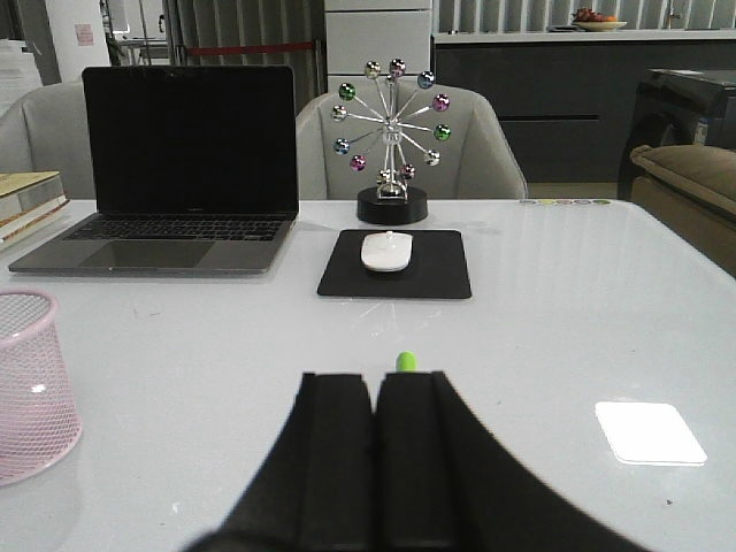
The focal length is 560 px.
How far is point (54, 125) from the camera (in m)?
1.20
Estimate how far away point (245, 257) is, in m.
0.68
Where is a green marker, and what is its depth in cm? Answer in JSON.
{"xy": [404, 361], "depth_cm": 45.2}
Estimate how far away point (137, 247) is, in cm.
71.0
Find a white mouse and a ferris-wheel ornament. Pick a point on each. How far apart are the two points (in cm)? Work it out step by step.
White mouse: pixel (388, 250), depth: about 65.2 cm
Ferris-wheel ornament: pixel (390, 138), depth: about 79.2 cm
Offset across the image: about 15.9 cm
Depth offset = 79.2 - 65.2 = 14.0 cm
Straight-line distance = sqrt(offset across the image^2 + depth offset^2) = sqrt(15.9^2 + 14.0^2) = 21.2 cm
